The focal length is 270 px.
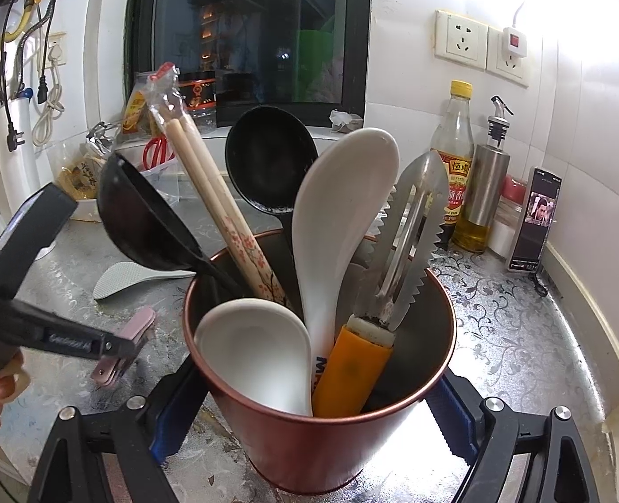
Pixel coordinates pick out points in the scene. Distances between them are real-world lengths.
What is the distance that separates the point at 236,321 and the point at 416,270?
0.066 m

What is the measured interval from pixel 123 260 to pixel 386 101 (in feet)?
1.529

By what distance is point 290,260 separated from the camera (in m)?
0.122

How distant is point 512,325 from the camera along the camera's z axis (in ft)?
0.829

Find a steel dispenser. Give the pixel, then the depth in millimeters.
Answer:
(488, 184), 339 millimeters

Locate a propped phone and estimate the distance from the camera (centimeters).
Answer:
(536, 220), 30.5 centimeters

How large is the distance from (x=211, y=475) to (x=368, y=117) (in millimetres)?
482

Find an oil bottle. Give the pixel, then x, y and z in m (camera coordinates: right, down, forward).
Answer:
[455, 165], at (0.201, -0.121, 0.330)

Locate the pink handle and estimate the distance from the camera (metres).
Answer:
(138,321), 0.209 metres

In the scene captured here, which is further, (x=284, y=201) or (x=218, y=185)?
(x=284, y=201)

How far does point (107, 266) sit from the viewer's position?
324 millimetres

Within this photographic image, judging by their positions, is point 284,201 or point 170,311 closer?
point 284,201

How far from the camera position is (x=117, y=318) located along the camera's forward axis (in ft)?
0.807

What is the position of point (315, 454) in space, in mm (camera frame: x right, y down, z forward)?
(2, 63, 69)

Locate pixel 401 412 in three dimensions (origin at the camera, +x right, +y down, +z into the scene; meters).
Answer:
(0.025, 0.043, 0.062)

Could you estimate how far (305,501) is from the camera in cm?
12.3

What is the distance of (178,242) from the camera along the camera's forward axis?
0.266ft

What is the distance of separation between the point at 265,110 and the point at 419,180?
0.075 meters

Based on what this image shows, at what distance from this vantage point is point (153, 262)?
8.2 centimetres

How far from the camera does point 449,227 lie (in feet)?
1.248

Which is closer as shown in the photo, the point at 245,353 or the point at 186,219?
the point at 245,353

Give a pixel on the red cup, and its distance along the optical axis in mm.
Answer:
(329, 454), 69 mm
